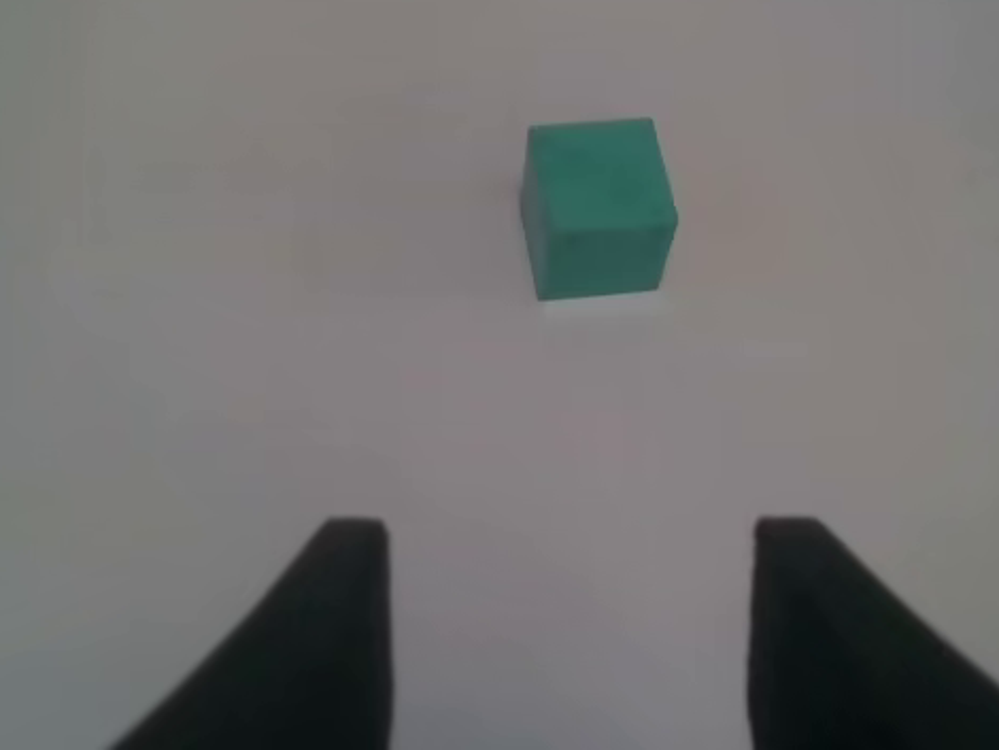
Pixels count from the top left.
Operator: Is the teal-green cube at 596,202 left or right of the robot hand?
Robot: right
